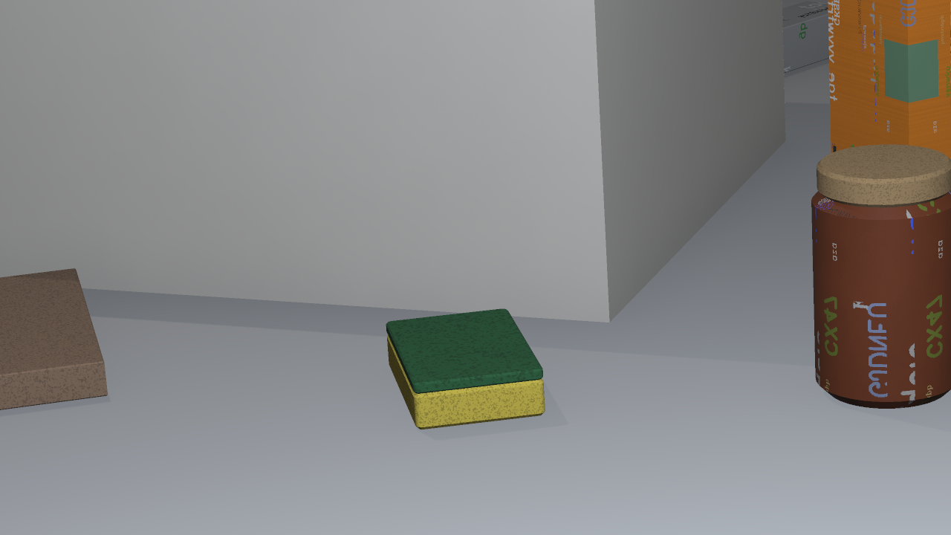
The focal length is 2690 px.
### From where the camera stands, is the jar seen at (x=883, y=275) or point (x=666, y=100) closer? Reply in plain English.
That's the jar seen at (x=883, y=275).

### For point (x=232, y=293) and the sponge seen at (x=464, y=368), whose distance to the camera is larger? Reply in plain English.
point (x=232, y=293)

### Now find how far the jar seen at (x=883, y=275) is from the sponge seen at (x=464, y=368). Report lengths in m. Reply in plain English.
Approximately 0.22 metres.

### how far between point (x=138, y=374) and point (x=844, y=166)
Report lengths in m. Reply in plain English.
Roughly 0.42 metres.

